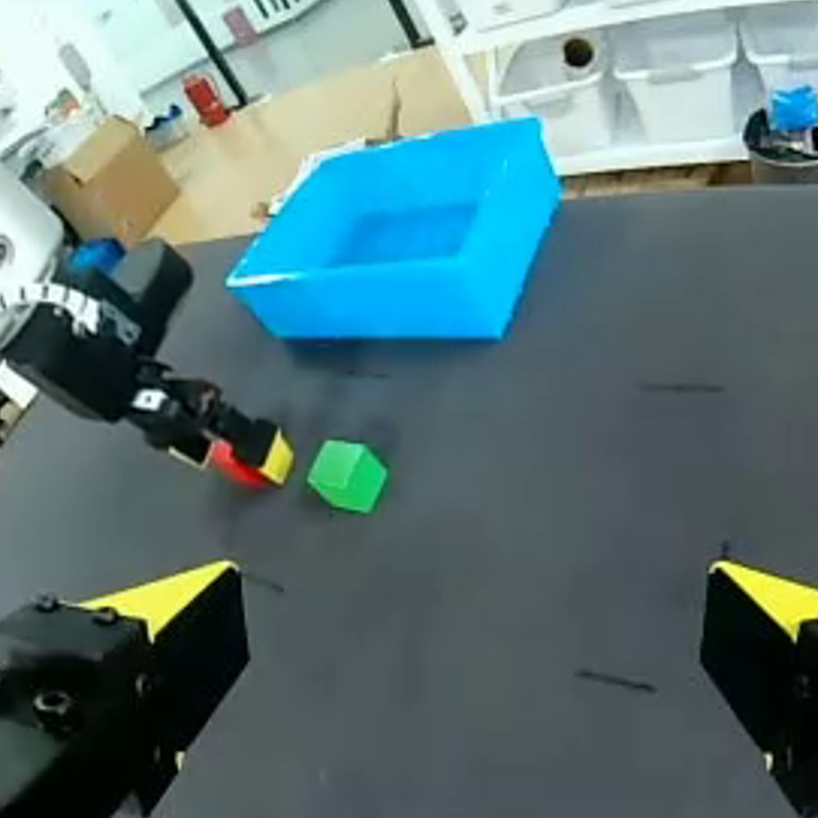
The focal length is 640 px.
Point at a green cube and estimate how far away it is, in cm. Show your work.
Position in the image: (345, 475)
Edges: (315, 459), (383, 493)
Size in the image = sqrt((383 - 315)^2 + (493 - 459)^2) = 76 px
True size ≈ 4.4 cm
Distance from the camera = focal length * true size / size in the image = 640 * 4.4 / 76 = 37.1 cm
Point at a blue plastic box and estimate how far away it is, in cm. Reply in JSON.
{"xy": [405, 236], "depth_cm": 54.4}
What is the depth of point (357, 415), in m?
0.42
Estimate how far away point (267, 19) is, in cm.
349.5
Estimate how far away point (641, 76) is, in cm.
140.4
